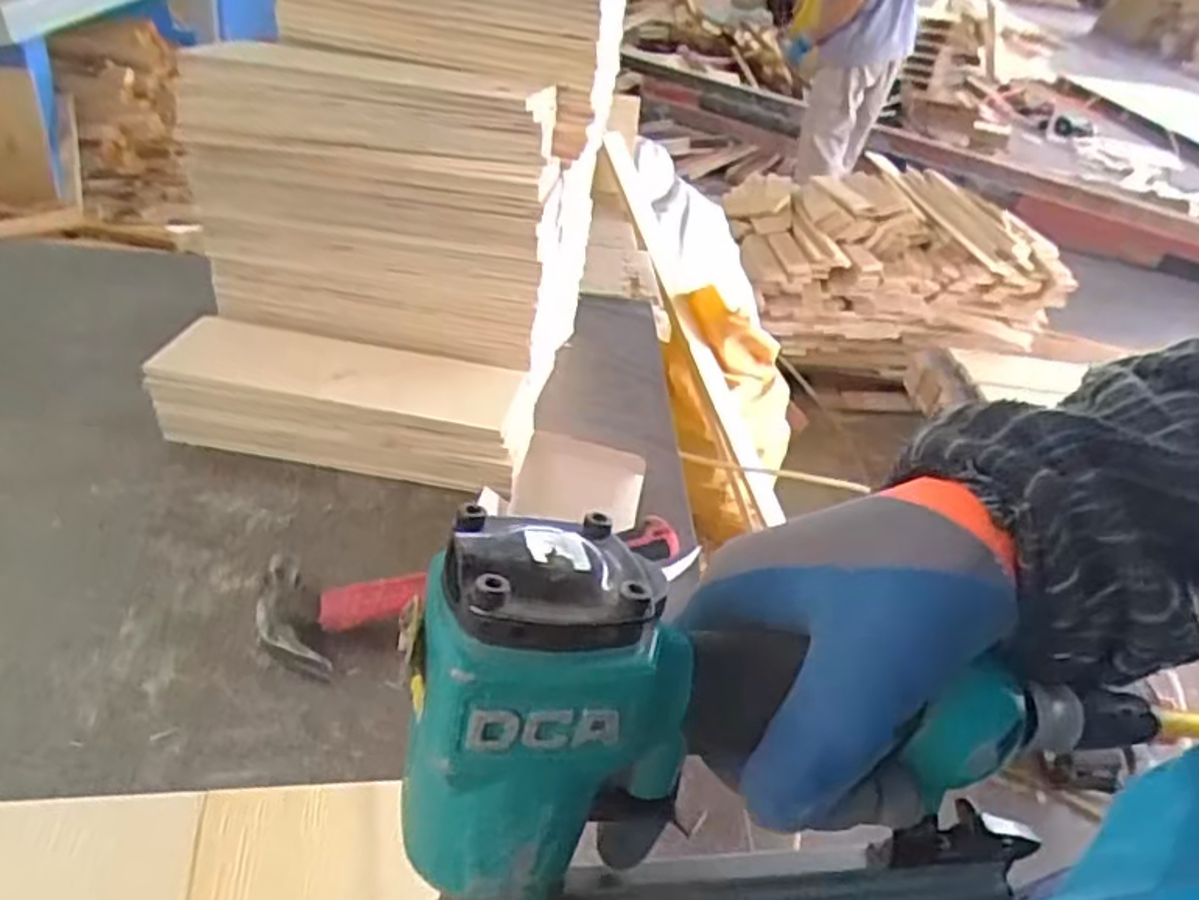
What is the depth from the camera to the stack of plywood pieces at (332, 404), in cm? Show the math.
Edges: (141, 370), (500, 431)
Actual size across the view: about 36.7 cm
Apparent size = sqrt((500 - 141)^2 + (431 - 370)^2) = 364 px
Focal length: about 870 px
Depth = focal length * actual size / apparent size = 870 * 36.7 / 364 = 87.7 cm
